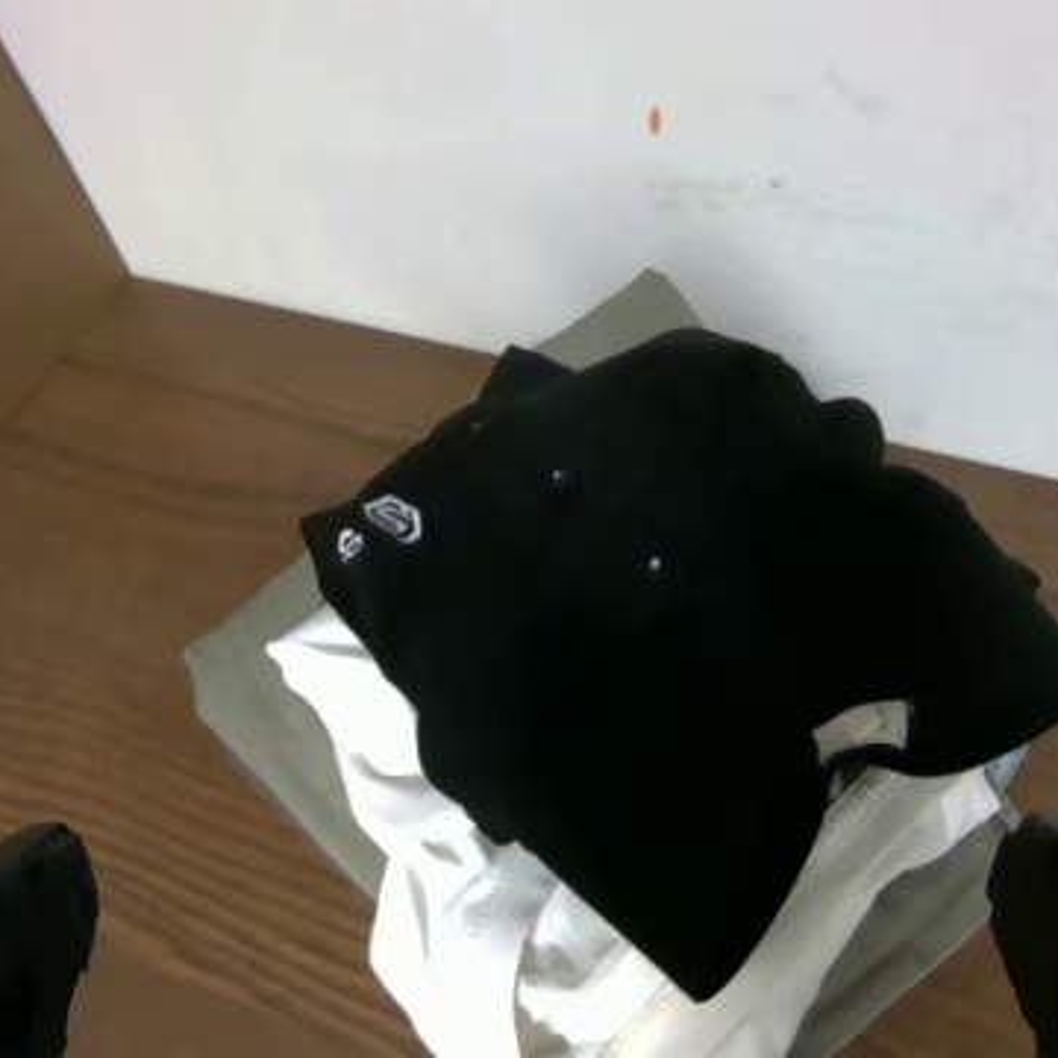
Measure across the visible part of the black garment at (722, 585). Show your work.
Actual size ~ 18.0 cm
Edge pixels: (458, 804), (882, 454)
Size in pixels = sqrt((882 - 458)**2 + (804 - 454)**2) = 550 px
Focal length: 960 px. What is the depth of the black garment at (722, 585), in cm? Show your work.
Distance = focal length * actual size / size in pixels = 960 * 18.0 / 550 = 31.4 cm
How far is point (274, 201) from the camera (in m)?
0.521
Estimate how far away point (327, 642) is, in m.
0.346
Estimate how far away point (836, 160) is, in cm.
39.0
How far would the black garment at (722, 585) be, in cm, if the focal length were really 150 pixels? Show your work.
Distance = focal length * actual size / size in pixels = 150 * 18.0 / 550 = 4.9 cm
